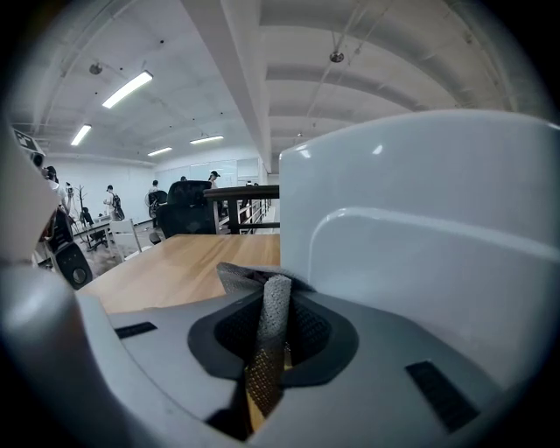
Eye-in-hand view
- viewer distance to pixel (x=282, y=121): 12.5 feet
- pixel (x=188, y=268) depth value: 1.2 feet
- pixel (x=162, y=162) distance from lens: 14.8 feet
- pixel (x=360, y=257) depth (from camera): 0.2 feet
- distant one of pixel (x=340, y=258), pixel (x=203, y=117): pixel (x=203, y=117)
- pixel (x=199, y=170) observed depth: 16.0 feet
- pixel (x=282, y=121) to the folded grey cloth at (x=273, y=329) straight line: 16.7 feet
